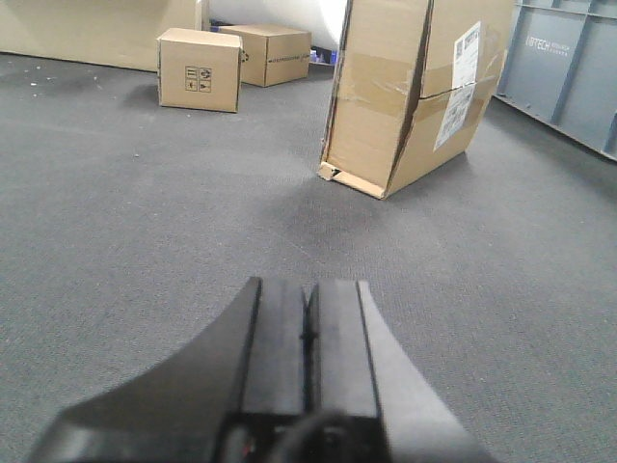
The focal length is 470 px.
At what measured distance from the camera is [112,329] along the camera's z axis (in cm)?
30.3

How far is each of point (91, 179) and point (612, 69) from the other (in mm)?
749

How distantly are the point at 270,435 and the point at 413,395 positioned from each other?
2.5 centimetres

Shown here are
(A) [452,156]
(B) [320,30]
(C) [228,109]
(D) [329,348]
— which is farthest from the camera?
(B) [320,30]

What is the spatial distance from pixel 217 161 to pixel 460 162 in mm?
342

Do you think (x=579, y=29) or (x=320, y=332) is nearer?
(x=320, y=332)

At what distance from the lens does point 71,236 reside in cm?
39.3

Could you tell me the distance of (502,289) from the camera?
0.402 m

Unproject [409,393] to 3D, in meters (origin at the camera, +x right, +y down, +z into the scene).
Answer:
(0.019, 0.031, 0.082)

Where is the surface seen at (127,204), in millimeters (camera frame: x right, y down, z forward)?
(-162, -6, 457)

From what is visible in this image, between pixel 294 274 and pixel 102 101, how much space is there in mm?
513

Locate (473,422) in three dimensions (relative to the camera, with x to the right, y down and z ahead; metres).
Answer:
(0.100, 0.120, 0.272)

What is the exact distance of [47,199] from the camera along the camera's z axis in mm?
446

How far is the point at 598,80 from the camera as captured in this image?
0.760m

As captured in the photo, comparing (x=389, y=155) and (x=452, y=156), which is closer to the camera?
(x=389, y=155)

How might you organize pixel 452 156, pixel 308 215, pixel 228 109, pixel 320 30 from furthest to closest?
pixel 320 30 → pixel 228 109 → pixel 452 156 → pixel 308 215

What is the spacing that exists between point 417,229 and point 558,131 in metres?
0.536

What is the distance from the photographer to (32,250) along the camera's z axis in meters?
0.369

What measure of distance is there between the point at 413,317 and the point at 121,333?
0.665 feet

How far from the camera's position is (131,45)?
36.49 inches

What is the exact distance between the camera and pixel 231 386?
7.8 cm

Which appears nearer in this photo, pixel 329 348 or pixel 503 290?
pixel 329 348

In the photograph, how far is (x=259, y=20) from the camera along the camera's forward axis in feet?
3.703
